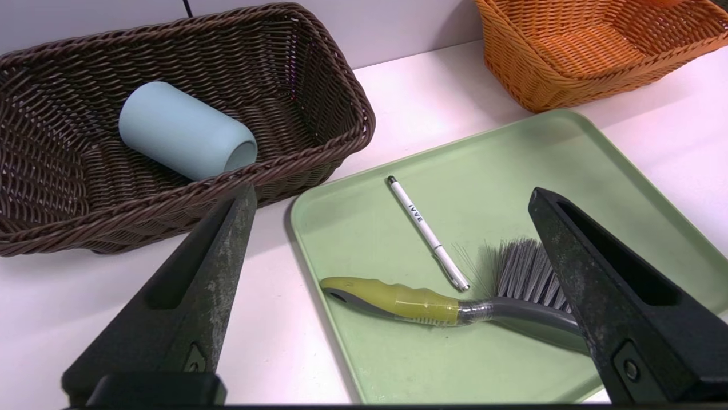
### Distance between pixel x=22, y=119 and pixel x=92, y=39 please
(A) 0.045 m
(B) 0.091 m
B

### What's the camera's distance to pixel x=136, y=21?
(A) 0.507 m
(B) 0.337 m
B

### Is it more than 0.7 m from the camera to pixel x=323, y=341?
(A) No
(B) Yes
A

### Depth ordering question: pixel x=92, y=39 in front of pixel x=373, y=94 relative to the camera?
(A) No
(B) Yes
B

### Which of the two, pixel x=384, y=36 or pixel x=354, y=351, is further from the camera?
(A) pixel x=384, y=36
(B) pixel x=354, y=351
A

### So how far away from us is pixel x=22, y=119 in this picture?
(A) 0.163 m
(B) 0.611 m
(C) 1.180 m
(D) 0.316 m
D

